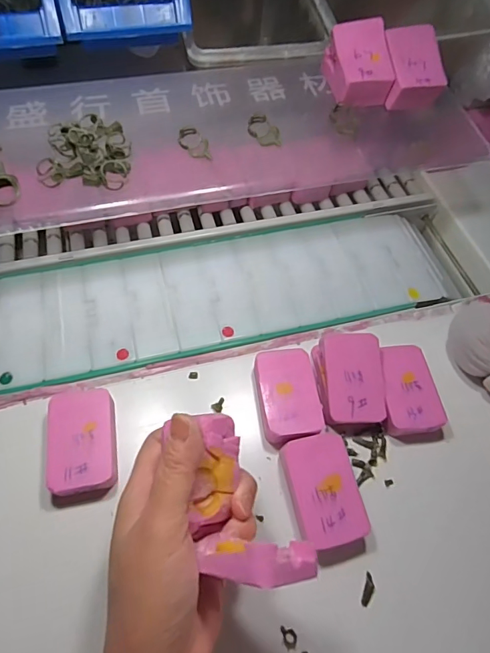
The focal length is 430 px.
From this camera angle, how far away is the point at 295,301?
0.42 metres

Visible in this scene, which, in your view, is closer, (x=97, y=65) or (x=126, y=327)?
(x=126, y=327)

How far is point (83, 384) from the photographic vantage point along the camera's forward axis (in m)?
0.37

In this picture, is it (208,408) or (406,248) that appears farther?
(406,248)

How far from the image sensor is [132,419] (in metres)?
0.36

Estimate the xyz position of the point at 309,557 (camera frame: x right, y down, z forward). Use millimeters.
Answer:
(32, 115, 232)

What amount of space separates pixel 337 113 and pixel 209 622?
0.41 meters

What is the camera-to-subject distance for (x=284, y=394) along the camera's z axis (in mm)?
359

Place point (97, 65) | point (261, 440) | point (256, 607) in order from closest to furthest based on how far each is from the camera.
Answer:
point (256, 607) < point (261, 440) < point (97, 65)

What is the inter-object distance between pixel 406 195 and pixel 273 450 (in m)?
0.34

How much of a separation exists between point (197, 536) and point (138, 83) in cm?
40.0

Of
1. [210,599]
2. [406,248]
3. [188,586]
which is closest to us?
[188,586]

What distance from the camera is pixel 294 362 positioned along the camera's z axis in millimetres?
372

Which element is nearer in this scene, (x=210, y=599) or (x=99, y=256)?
(x=210, y=599)

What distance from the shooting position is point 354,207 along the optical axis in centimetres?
49.5

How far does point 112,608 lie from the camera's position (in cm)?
22.8

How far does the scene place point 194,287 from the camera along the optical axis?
414 millimetres

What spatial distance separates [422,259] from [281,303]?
0.17 meters

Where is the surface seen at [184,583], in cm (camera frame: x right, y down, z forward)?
(-3.0, 12.5, 22.4)

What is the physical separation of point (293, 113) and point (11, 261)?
31.7 cm

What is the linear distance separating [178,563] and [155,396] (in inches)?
6.52

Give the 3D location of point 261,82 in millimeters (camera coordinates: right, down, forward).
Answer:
(16, -253, 425)

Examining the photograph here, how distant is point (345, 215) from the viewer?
0.48 m
